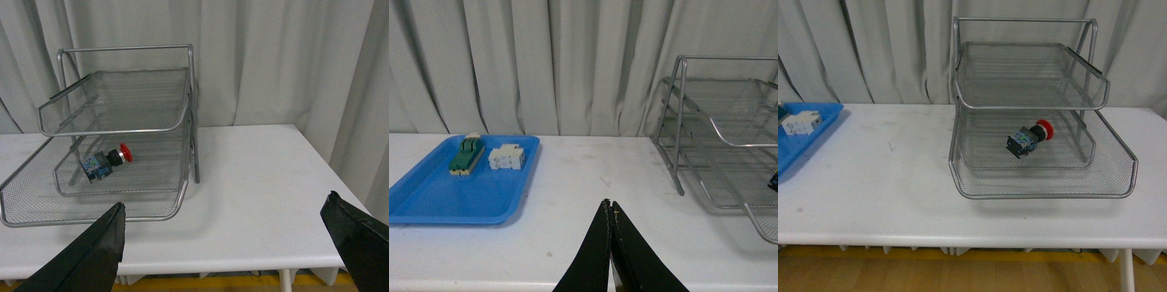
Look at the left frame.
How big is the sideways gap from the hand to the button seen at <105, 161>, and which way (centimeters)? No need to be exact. To line the gripper up with the button seen at <105, 161>, it needs to move 15 centimeters left.
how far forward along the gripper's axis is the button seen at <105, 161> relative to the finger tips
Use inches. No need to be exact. To be level with the button seen at <105, 161>, the gripper must still advance 10 inches.
